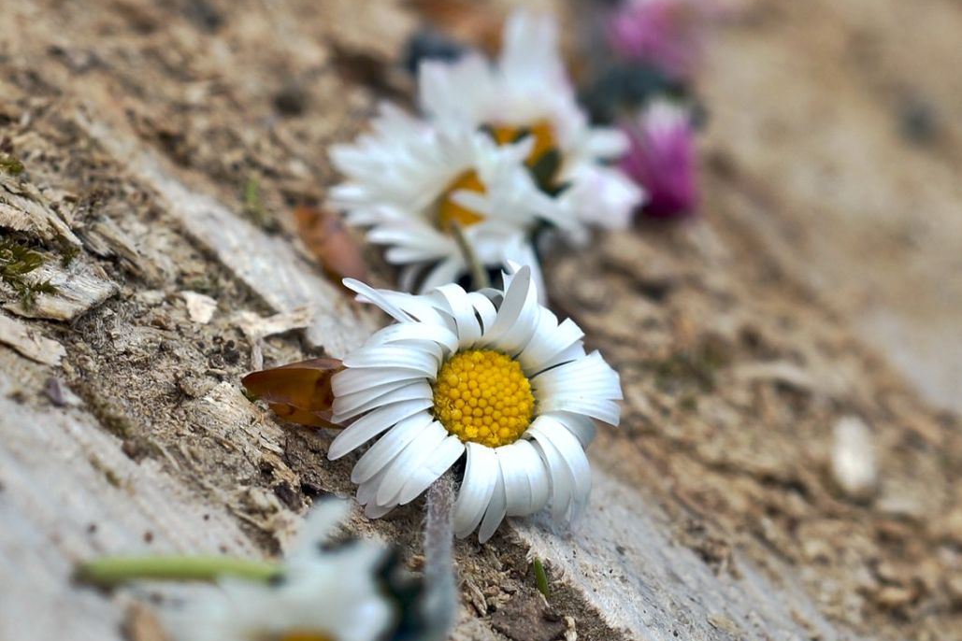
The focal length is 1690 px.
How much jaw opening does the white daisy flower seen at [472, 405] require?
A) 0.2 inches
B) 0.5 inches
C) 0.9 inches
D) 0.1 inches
C)
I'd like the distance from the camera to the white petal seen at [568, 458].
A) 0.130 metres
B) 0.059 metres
A)
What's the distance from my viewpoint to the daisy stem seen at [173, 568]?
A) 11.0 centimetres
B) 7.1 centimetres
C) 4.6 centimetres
A)
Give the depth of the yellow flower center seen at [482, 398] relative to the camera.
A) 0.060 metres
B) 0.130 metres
B)
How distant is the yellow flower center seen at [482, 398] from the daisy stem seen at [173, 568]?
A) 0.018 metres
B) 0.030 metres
B)
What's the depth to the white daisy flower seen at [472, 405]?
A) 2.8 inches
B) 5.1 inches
B)
